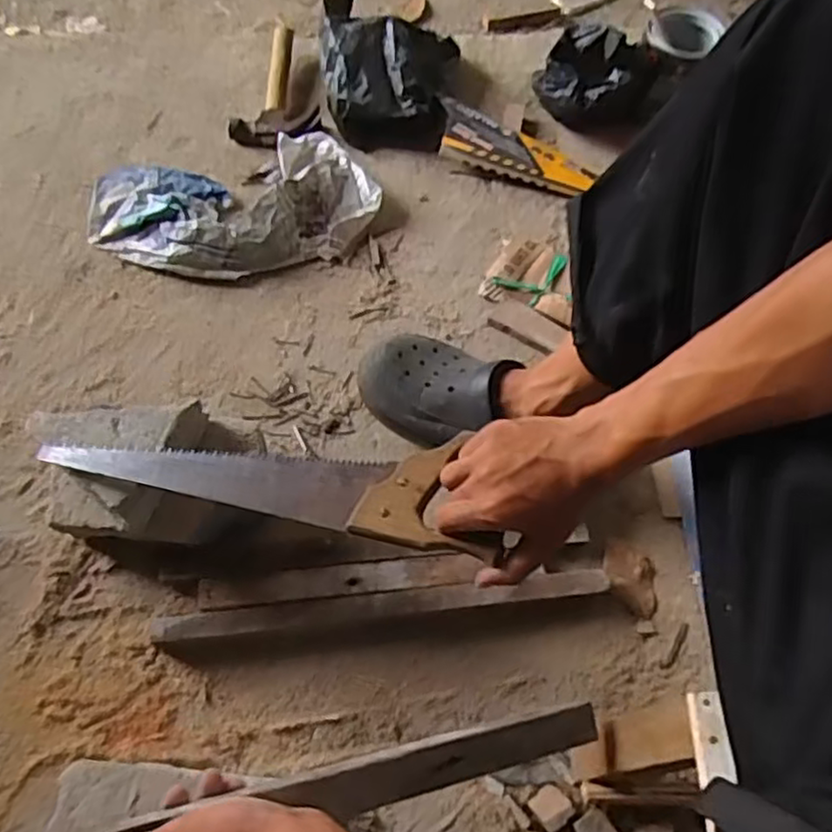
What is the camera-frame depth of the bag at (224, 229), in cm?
92.3
